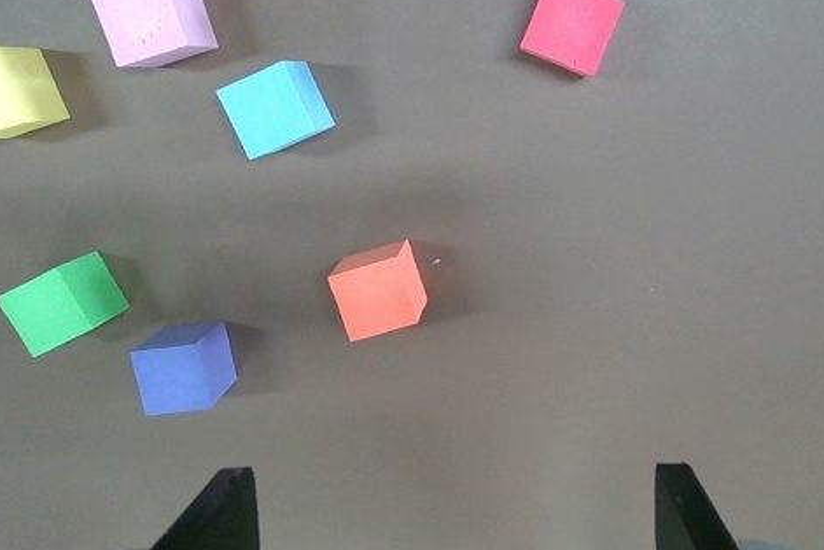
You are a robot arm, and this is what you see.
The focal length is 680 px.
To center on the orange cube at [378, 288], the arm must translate left.
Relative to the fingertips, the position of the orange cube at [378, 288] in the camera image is higher.
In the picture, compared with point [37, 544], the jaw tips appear higher.
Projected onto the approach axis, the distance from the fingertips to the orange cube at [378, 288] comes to 39.1 cm.
